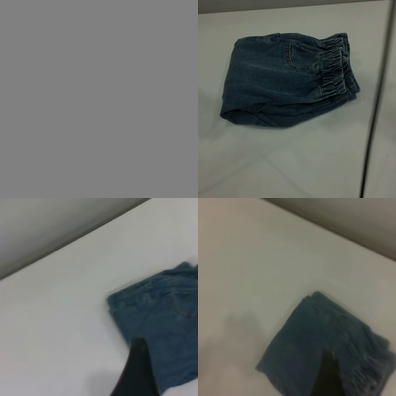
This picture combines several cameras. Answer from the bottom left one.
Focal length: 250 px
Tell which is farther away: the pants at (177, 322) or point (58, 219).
point (58, 219)
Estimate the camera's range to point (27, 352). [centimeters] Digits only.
59
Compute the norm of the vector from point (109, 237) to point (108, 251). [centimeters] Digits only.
4
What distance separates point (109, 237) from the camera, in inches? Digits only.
26
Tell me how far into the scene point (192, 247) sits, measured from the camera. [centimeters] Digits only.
65
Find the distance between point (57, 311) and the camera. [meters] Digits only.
0.62
